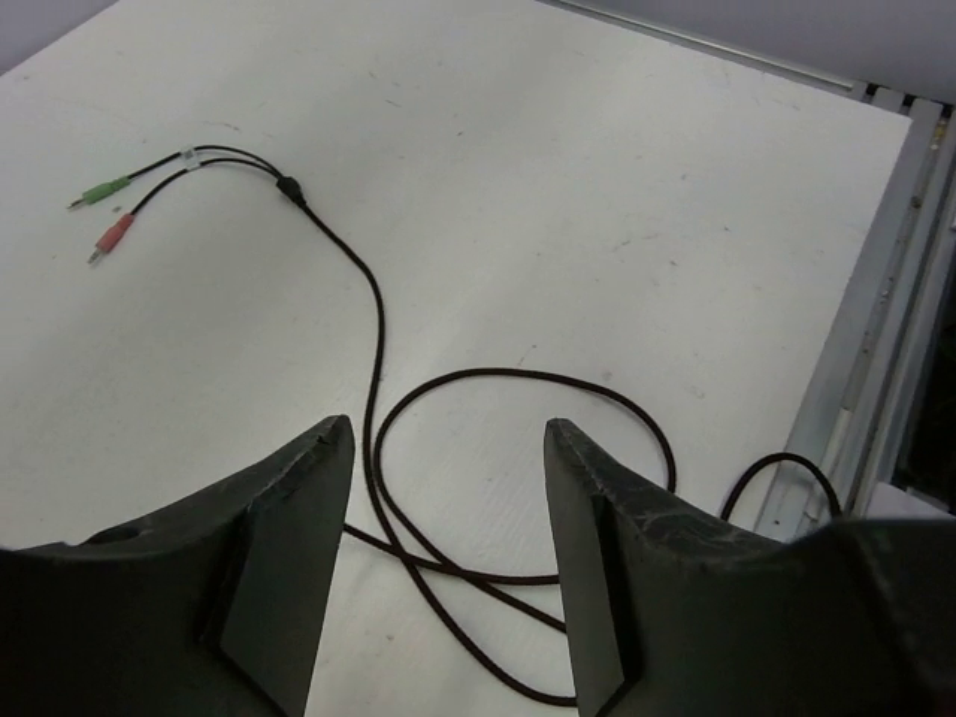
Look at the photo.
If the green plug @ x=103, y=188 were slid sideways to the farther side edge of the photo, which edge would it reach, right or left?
right
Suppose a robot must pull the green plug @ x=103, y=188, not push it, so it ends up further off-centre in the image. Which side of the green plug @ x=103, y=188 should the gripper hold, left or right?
left
